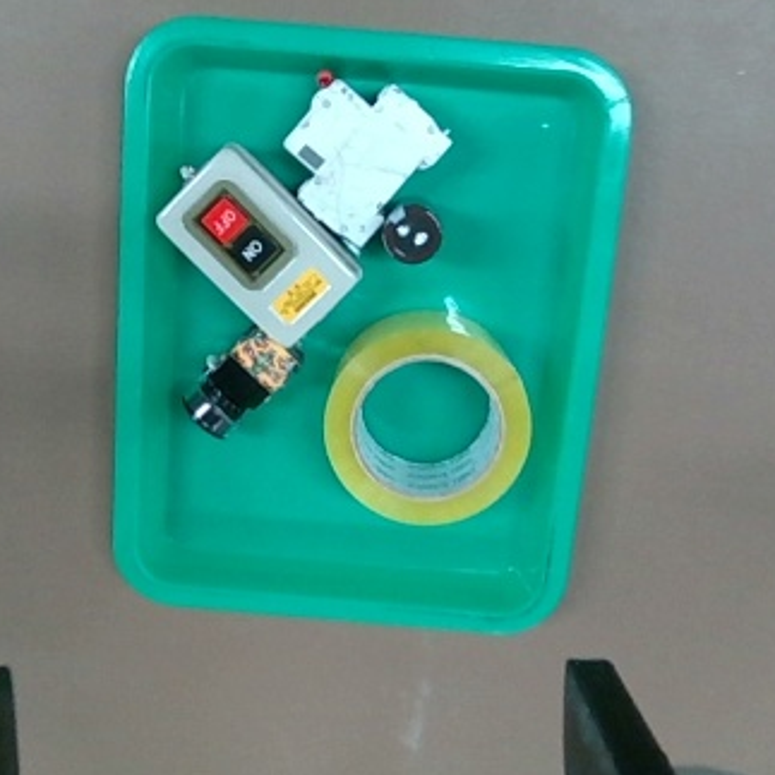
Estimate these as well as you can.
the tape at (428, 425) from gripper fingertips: 0.39 m
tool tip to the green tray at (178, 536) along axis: 0.39 m
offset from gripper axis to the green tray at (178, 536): left by 0.10 m, down by 0.10 m
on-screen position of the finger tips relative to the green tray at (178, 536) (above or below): below
